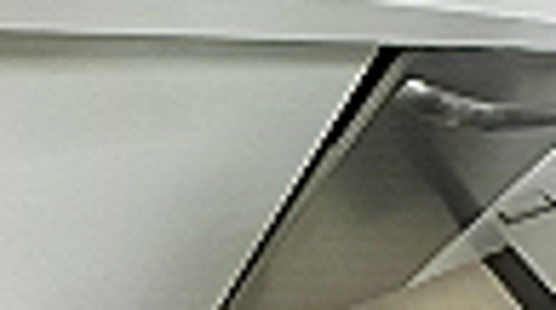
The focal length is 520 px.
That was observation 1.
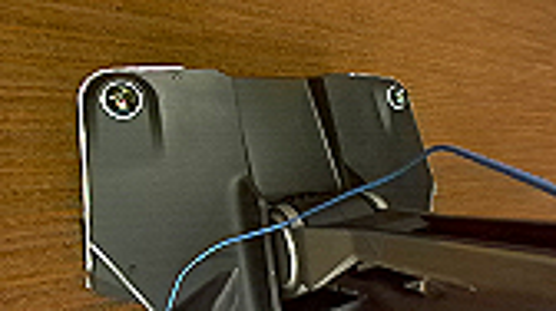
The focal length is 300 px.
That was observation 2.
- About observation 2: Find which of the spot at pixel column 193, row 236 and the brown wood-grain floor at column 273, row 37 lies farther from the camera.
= brown wood-grain floor at column 273, row 37
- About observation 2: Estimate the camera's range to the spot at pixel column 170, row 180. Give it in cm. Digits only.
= 43.5
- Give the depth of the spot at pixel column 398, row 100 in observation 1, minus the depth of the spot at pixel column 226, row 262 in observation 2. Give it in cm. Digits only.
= 8.6
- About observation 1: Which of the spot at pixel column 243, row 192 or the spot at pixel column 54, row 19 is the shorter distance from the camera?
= spot at pixel column 54, row 19
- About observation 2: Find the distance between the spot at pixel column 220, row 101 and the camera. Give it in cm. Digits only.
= 49.6
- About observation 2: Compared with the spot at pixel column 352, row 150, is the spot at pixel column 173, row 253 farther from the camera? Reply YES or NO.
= NO
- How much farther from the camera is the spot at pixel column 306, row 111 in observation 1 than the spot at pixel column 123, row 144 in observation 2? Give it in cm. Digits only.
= 7.6
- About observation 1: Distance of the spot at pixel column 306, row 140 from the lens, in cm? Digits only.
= 53.9
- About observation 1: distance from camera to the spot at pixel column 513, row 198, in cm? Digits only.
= 115.0
